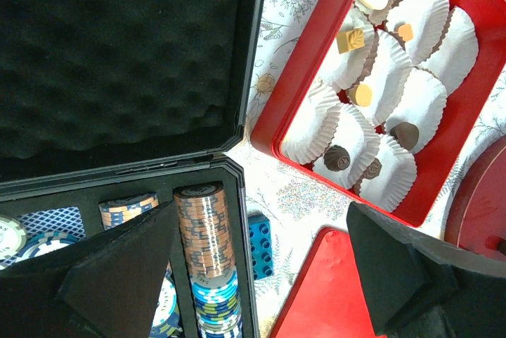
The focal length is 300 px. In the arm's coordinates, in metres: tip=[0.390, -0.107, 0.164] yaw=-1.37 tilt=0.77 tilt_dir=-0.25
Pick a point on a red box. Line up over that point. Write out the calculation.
Red box: pixel (459, 148)
Going straight down, the gripper lands at: (215, 173)
Error right in the picture ≈ 0.263 m
Error up in the picture ≈ 0.010 m
Picture right, in the arm's axes = (cos(yaw), sin(yaw)) = (cos(-1.37), sin(-1.37)) = (0.199, -0.980)
Picture up, in the arm's axes = (-sin(yaw), cos(yaw)) = (0.980, 0.199)
Move = error right * picture right + error up * picture up = 0.263 * (0.199, -0.980) + 0.010 * (0.980, 0.199) = (0.062, -0.256) m
Goal = tip + move = (0.390, -0.107) + (0.062, -0.256) = (0.452, -0.363) m
Distance to move = sqrt(0.062^2 + (-0.256)^2) = 0.263 m
Lined up already (within 0.02 m)? 0.263 >= 0.02, so no
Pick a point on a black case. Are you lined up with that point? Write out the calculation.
Black case: pixel (242, 190)
Going straight down, the gripper lands at: (215, 173)
Error right in the picture ≈ 0.021 m
Error up in the picture ≈ -0.016 m
Picture right, in the arm's axes = (cos(yaw), sin(yaw)) = (cos(-1.37), sin(-1.37)) = (0.199, -0.980)
Picture up, in the arm's axes = (-sin(yaw), cos(yaw)) = (0.980, 0.199)
Move = error right * picture right + error up * picture up = 0.021 * (0.199, -0.980) + (-0.016) * (0.980, 0.199) = (-0.012, -0.024) m
Goal = tip + move = (0.390, -0.107) + (-0.012, -0.024) = (0.378, -0.131) m
Distance to move = sqrt((-0.012)^2 + (-0.024)^2) = 0.027 m
Lined up (within 0.02 m)? 0.027 >= 0.02, so no
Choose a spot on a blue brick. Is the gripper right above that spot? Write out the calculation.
Blue brick: pixel (259, 246)
Going straight down, the gripper lands at: (215, 173)
Error right in the picture ≈ 0.051 m
Error up in the picture ≈ -0.086 m
Picture right, in the arm's axes = (cos(yaw), sin(yaw)) = (cos(-1.37), sin(-1.37)) = (0.199, -0.980)
Picture up, in the arm's axes = (-sin(yaw), cos(yaw)) = (0.980, 0.199)
Move = error right * picture right + error up * picture up = 0.051 * (0.199, -0.980) + (-0.086) * (0.980, 0.199) = (-0.074, -0.067) m
Goal = tip + move = (0.390, -0.107) + (-0.074, -0.067) = (0.316, -0.174) m
Distance to move = sqrt((-0.074)^2 + (-0.067)^2) = 0.100 m
Lined up (within 0.02 m)? 0.100 >= 0.02, so no
